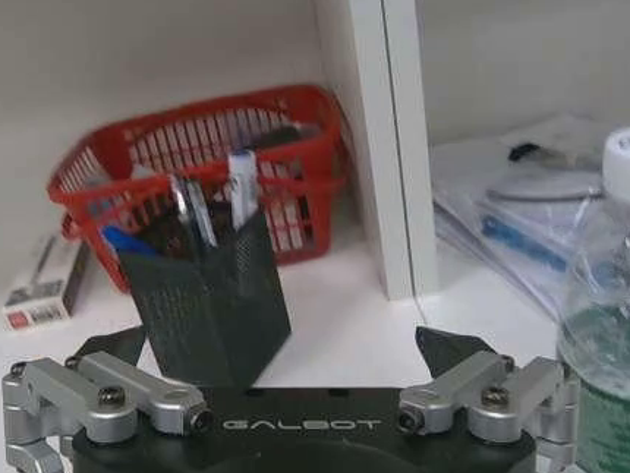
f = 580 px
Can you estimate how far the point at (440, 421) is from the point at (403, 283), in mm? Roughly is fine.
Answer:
about 311 mm
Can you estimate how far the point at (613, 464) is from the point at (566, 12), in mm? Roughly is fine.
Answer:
about 477 mm
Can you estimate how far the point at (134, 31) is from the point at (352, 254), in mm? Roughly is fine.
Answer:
about 302 mm
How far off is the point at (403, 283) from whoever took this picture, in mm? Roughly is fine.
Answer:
about 434 mm
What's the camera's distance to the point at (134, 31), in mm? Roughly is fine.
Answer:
about 538 mm
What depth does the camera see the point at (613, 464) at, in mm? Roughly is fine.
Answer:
about 259 mm
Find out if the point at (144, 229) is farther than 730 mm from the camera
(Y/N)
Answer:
N
